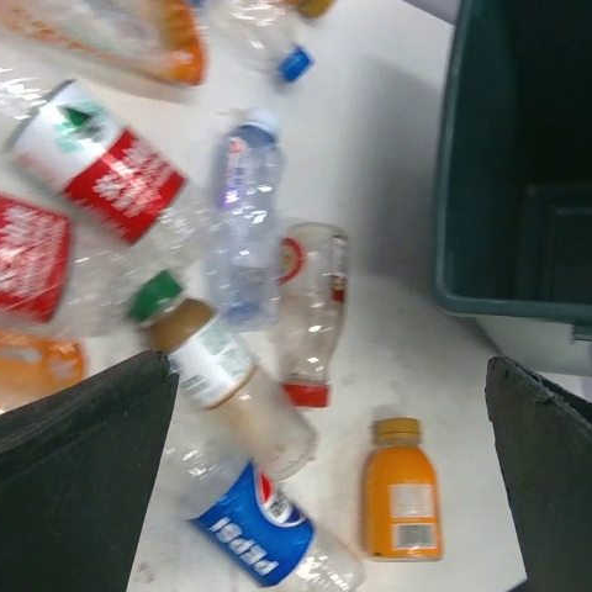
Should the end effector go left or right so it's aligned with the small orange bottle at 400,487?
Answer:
Right
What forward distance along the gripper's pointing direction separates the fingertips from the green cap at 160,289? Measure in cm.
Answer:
14.5 cm
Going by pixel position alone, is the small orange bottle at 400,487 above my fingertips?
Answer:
No
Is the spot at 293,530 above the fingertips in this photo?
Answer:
No
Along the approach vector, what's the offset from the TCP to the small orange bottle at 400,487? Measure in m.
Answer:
0.080 m
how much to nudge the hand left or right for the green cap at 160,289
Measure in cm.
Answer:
Left: 11.7 cm
